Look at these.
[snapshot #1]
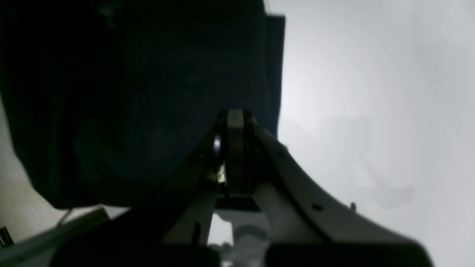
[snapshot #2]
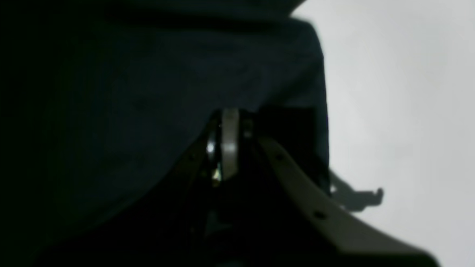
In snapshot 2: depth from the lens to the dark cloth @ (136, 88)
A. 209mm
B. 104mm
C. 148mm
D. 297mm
C. 148mm
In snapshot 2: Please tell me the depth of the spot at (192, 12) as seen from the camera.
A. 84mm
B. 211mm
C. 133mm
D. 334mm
C. 133mm
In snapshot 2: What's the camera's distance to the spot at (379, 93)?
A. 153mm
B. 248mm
A. 153mm
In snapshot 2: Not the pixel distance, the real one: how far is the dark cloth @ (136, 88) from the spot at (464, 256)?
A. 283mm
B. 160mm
A. 283mm
